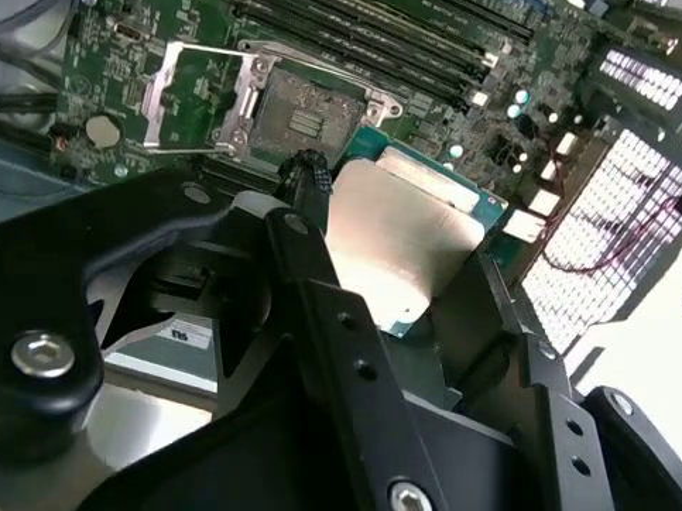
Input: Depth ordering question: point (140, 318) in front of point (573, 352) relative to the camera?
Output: Yes.
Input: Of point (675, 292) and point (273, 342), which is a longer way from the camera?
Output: Point (675, 292) is more distant.
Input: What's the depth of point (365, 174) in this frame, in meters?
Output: It's 0.143m away.
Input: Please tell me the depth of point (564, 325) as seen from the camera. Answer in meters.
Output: Its depth is about 0.301m.
